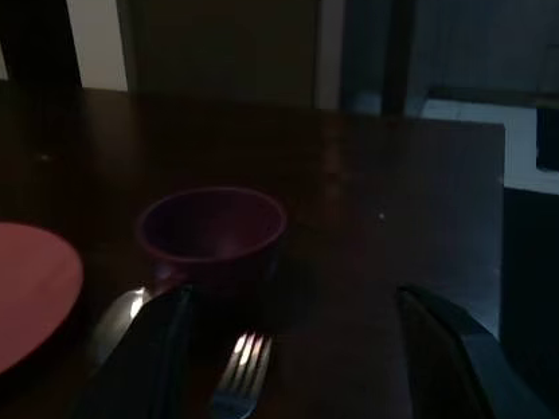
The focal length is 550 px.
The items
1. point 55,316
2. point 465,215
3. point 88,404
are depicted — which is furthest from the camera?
point 465,215

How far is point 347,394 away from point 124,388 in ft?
0.768

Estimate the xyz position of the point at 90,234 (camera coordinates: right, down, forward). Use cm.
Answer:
(-15.6, 2.0, 43.9)

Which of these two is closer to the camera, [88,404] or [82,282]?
[88,404]

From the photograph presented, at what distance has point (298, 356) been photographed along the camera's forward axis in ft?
1.019

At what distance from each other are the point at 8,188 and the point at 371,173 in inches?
14.27

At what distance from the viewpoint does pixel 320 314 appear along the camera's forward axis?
1.132ft

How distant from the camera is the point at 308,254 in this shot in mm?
412

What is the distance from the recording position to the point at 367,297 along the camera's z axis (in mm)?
364

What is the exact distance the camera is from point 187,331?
0.312 ft

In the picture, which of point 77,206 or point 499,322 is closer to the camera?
point 499,322

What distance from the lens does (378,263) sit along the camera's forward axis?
40.0cm

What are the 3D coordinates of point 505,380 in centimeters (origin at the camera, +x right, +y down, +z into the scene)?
(3.1, 2.4, 7.7)

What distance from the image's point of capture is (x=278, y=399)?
0.925 feet

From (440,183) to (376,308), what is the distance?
212mm

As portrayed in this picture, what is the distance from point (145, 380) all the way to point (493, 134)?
62.5 cm

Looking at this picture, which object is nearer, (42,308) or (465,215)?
(42,308)

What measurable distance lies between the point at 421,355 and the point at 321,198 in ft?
1.333

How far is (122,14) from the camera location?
118.7 centimetres

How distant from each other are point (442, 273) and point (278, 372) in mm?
153

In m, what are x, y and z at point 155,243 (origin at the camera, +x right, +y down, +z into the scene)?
(-0.074, 0.020, 0.320)

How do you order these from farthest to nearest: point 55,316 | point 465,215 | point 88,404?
point 465,215 → point 55,316 → point 88,404

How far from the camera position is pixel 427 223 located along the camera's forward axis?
457 millimetres
